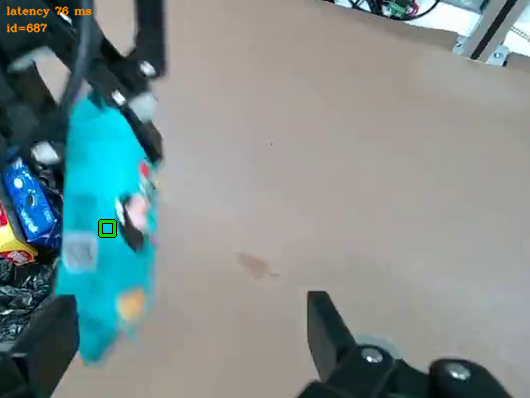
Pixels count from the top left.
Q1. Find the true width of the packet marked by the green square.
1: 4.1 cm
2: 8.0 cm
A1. 1: 4.1 cm

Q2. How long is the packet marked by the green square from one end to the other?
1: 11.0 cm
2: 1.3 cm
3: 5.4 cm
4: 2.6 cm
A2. 1: 11.0 cm

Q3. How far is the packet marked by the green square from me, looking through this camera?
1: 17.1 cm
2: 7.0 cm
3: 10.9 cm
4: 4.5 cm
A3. 1: 17.1 cm

